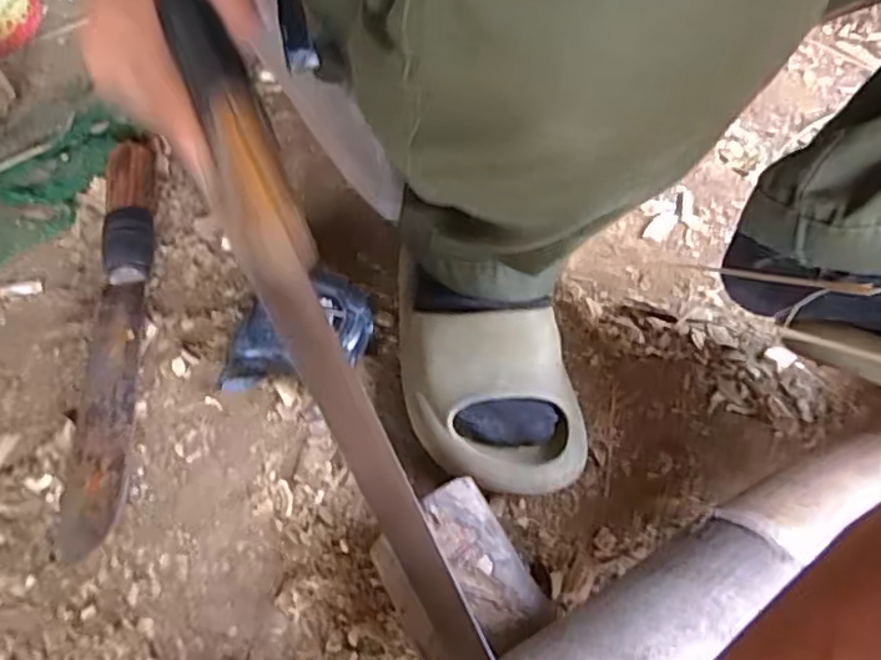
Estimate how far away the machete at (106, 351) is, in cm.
52.6
